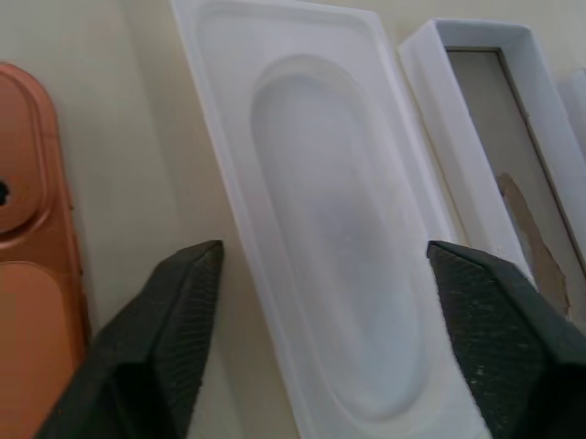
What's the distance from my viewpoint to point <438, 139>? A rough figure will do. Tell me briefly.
Roughly 0.16 m.
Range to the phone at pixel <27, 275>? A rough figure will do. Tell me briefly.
The camera is 0.08 m from the phone at pixel <27, 275>.
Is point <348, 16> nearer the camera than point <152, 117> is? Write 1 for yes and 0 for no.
0
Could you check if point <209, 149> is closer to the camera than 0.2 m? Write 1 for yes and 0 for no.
1
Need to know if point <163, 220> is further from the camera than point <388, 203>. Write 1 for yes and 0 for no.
0
